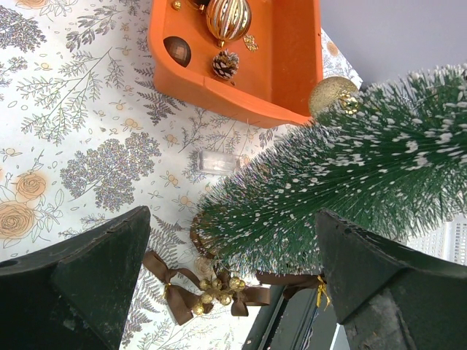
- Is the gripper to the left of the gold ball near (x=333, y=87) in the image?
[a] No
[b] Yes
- [b]
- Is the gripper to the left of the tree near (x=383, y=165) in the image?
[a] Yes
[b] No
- [a]
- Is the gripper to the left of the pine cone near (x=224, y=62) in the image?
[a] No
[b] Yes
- [a]
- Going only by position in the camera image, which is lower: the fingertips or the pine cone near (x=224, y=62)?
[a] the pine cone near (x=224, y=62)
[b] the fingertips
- [b]
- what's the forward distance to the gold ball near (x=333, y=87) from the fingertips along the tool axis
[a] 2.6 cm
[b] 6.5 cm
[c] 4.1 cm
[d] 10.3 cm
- [d]
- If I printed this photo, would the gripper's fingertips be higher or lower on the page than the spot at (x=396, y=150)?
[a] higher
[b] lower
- [b]
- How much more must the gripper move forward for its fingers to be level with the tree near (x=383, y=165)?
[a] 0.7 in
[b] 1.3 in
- [a]
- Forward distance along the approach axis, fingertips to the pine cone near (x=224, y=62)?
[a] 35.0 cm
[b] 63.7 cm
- [a]
